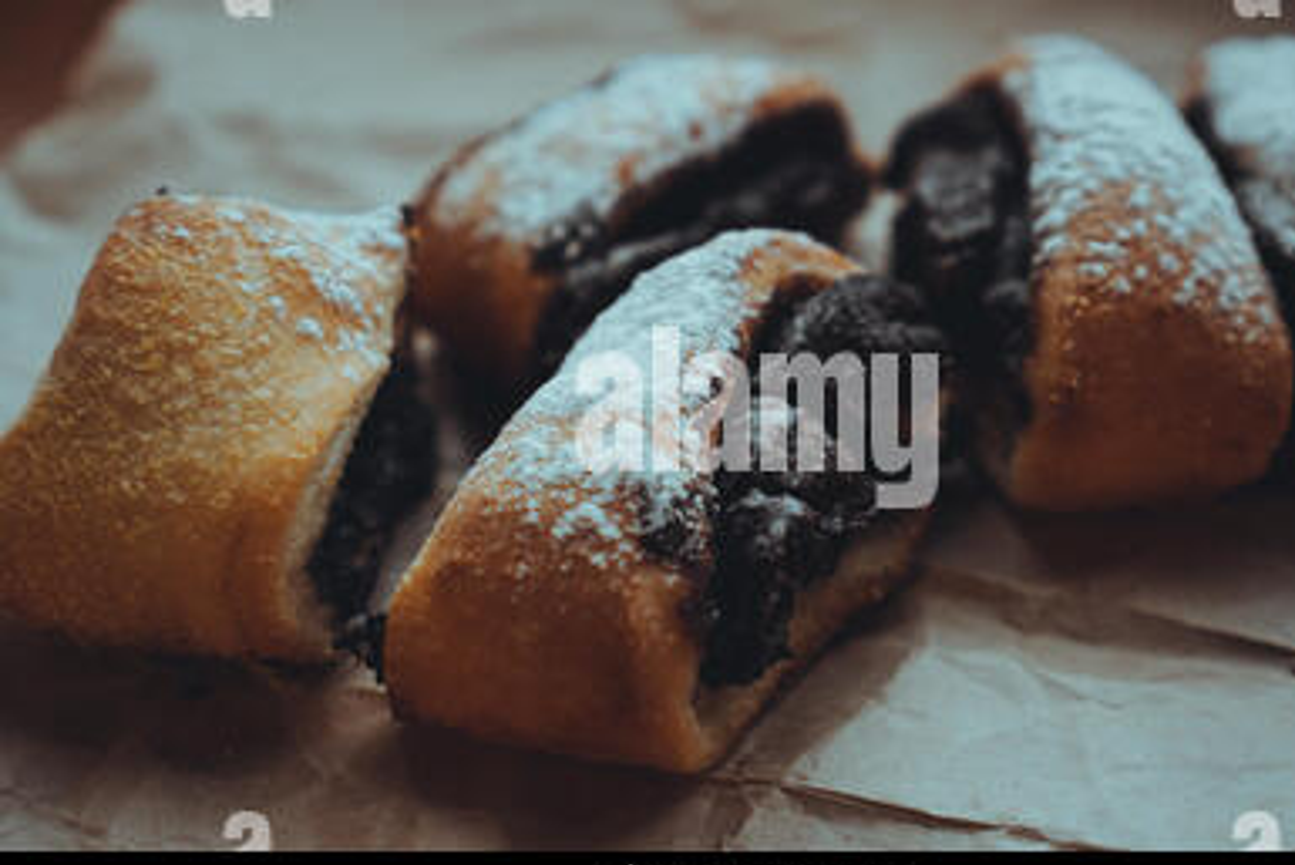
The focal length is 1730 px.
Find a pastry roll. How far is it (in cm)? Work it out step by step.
Pixel: (660, 533)
Edges: (479, 735), (876, 277)
Apparent size = √((876 - 479)² + (735 - 277)²) = 606 px
Physical size ≈ 6.3 cm
Distance from the camera = focal length · physical size / apparent size = 1730 · 6.3 / 606 = 18.0 cm
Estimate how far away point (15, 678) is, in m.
0.195
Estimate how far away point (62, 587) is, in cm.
18.5
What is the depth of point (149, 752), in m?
0.187
